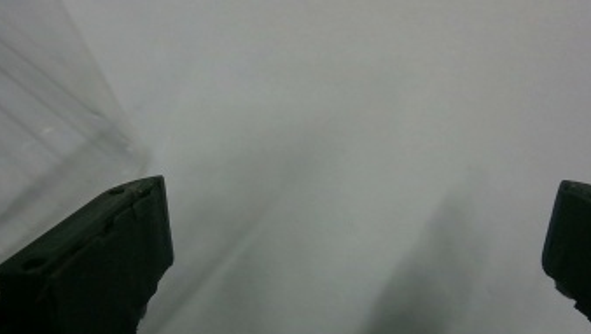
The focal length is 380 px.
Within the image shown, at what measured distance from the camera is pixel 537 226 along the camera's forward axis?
133 mm

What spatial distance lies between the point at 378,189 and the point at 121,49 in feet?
0.383

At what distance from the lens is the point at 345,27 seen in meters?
0.175

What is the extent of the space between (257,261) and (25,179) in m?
0.082

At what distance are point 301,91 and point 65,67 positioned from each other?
9.1 centimetres

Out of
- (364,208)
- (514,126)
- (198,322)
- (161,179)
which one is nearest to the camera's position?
(161,179)

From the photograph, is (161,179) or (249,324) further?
(249,324)

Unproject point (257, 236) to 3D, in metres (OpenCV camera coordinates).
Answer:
(-0.012, 0.023, 0.126)

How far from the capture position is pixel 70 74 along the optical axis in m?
0.152

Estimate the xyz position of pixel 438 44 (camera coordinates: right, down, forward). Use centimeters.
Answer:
(6.7, -5.7, 17.4)

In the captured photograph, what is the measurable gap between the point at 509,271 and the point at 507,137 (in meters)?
0.057

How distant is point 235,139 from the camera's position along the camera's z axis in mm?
143

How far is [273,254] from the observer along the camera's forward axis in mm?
124

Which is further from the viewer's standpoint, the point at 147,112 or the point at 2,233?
the point at 147,112

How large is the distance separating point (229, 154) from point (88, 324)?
8.2cm

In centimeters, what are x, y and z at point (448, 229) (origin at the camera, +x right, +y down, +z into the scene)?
(5.5, 2.2, 13.1)

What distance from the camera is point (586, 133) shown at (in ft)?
0.509

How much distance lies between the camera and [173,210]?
129 millimetres

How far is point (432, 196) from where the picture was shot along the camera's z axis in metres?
0.137

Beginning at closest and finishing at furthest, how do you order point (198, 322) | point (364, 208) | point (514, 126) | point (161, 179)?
point (161, 179) → point (198, 322) → point (364, 208) → point (514, 126)

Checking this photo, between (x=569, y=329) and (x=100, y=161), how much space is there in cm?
16.8

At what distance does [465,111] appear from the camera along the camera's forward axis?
0.157 m

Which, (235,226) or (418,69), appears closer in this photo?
(235,226)
